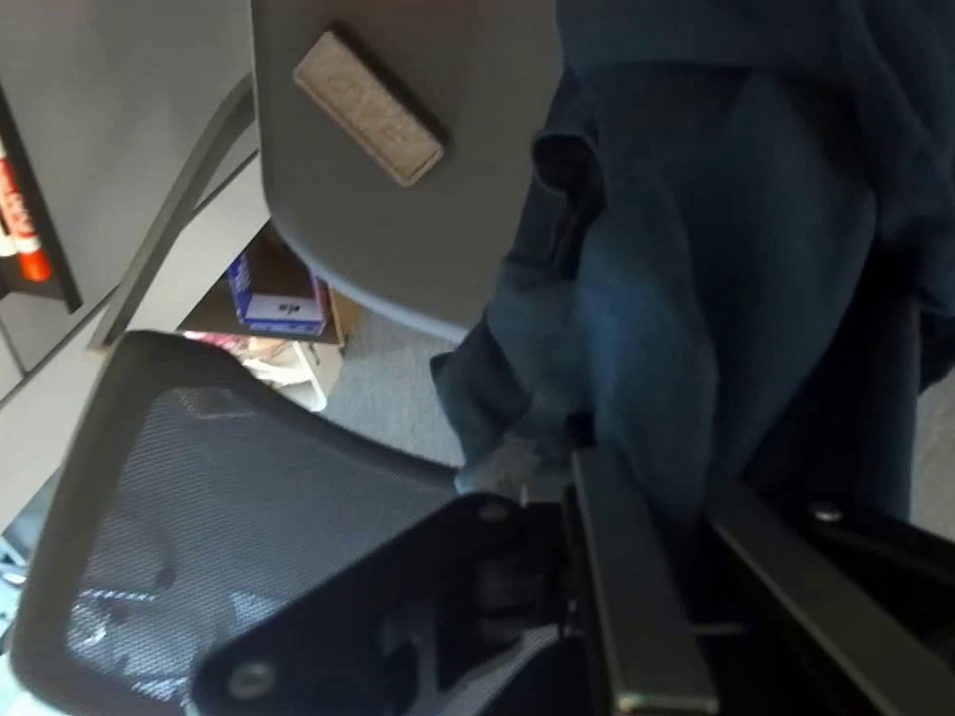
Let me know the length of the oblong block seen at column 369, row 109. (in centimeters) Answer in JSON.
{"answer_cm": 12.9}
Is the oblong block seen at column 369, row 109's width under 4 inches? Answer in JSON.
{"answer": true}
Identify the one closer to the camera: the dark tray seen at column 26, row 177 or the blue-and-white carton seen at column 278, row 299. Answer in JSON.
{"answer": "dark tray"}
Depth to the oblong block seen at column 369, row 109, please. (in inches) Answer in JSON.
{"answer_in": 22.9}
